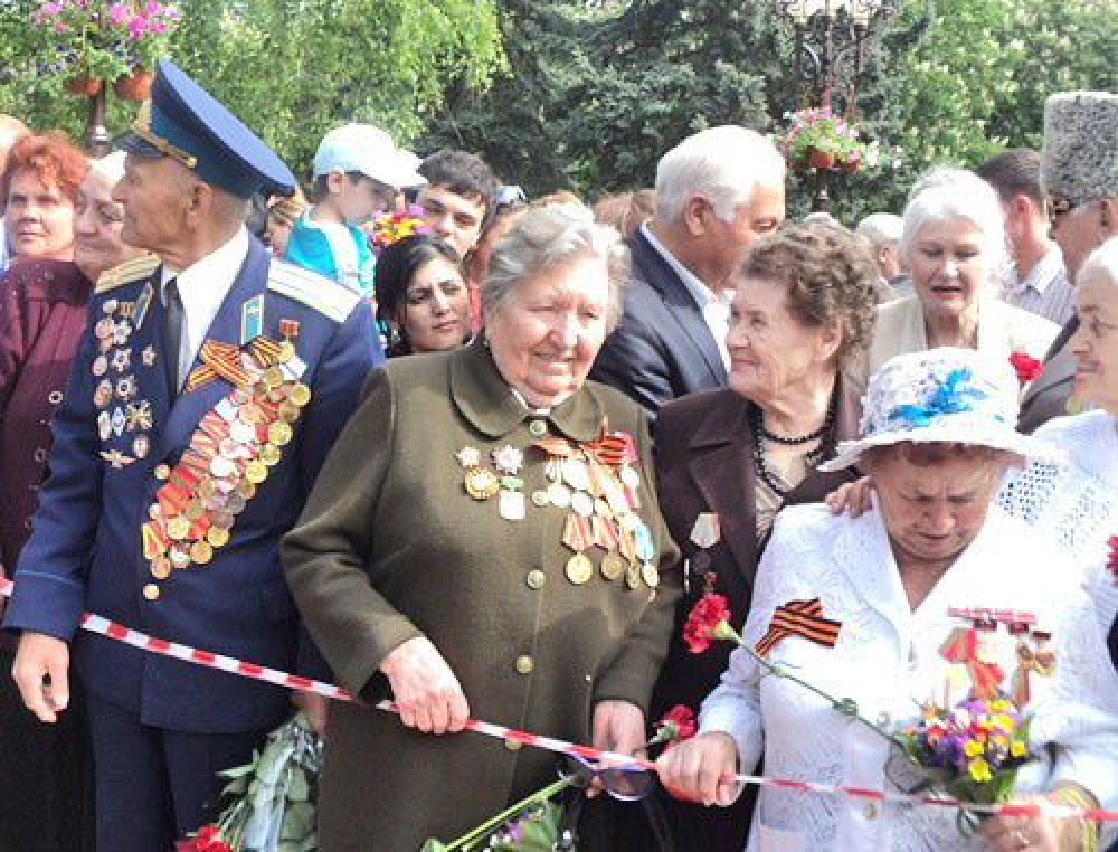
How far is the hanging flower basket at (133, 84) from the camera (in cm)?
1196.9
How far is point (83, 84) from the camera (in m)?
11.539
